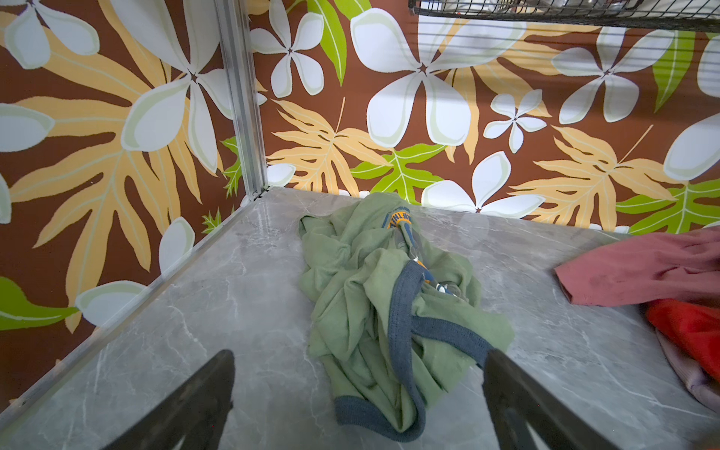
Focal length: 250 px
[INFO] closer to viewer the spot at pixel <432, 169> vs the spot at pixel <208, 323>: the spot at pixel <208, 323>
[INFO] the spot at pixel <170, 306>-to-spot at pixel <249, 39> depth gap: 6.7 inches
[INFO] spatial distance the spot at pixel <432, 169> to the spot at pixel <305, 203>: 10.1 inches
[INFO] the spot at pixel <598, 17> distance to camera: 10.5 inches
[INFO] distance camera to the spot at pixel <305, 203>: 18.7 inches
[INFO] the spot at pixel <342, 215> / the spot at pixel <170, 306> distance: 8.8 inches
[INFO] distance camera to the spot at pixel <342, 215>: 14.1 inches
